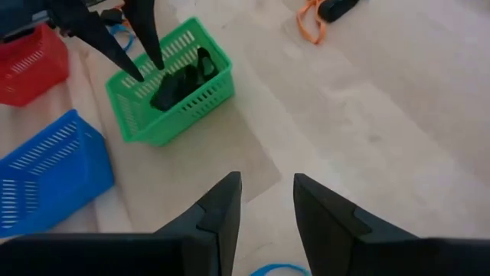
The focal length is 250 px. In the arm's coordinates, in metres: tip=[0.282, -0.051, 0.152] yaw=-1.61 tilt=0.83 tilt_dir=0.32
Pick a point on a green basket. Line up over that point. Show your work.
Green basket: pixel (150, 126)
Spot straight below the gripper: (313, 217)
Error right in the picture ≈ -0.160 m
Error up in the picture ≈ 0.097 m
Picture right, in the arm's axes = (cos(yaw), sin(yaw)) = (cos(-1.61), sin(-1.61)) = (-0.039, -0.999)
Picture up, in the arm's axes = (-sin(yaw), cos(yaw)) = (0.999, -0.039)
Move = error right · picture right + error up · picture up = -0.160 · (-0.039, -0.999) + 0.097 · (0.999, -0.039) = (0.103, 0.156) m
Target = tip + move = (0.282, -0.051) + (0.103, 0.156) = (0.385, 0.105) m
Distance to move = √(0.103² + 0.156²) = 0.187 m
Lined up before the move (within 0.02 m)? 0.187 ≥ 0.02, so no
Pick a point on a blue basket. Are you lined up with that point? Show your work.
Blue basket: pixel (57, 171)
Spot straight below the gripper: (313, 217)
Error right in the picture ≈ -0.370 m
Error up in the picture ≈ 0.076 m
Picture right, in the arm's axes = (cos(yaw), sin(yaw)) = (cos(-1.61), sin(-1.61)) = (-0.039, -0.999)
Picture up, in the arm's axes = (-sin(yaw), cos(yaw)) = (0.999, -0.039)
Move = error right · picture right + error up · picture up = -0.370 · (-0.039, -0.999) + 0.076 · (0.999, -0.039) = (0.090, 0.367) m
Target = tip + move = (0.282, -0.051) + (0.090, 0.367) = (0.372, 0.316) m
Distance to move = √(0.090² + 0.367²) = 0.378 m
Lined up (within 0.02 m)? 0.378 ≥ 0.02, so no
